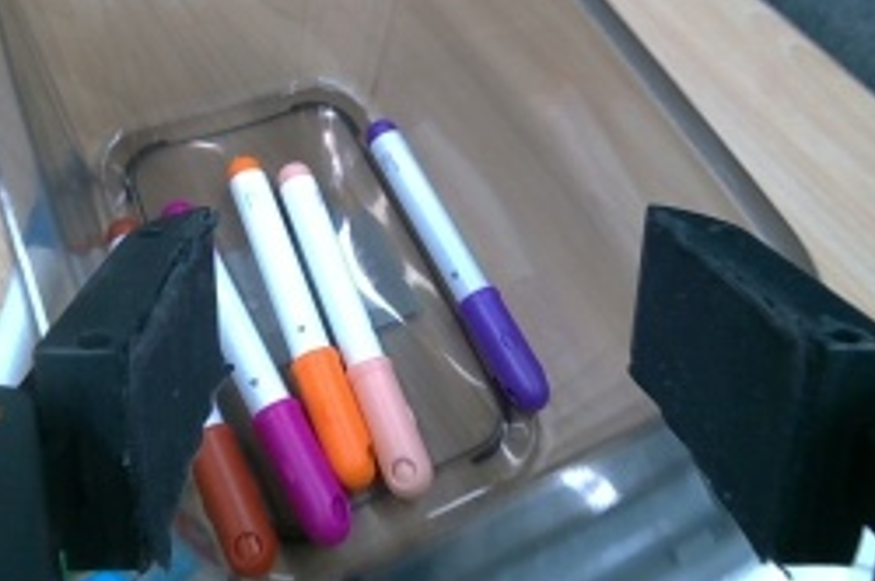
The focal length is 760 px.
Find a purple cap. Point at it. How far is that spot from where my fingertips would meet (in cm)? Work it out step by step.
Where the fingertips would meet: at (422, 251), depth ≈ 11.2 cm
Purple cap: at (285, 432), depth ≈ 24.4 cm
Forward = object depth − fingertip depth = 24.4 − 11.2 = 13.2 cm
Right of the fingertips ≈ -3.4 cm
Down from the fingertips ≈ 6.6 cm
Total distance = √(forward² + right² + down²) = √(13.2² + (-3.4)² + 6.6²) = 15.1 cm
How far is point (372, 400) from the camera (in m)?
0.26
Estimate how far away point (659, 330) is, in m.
0.10
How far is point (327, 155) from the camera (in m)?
0.33
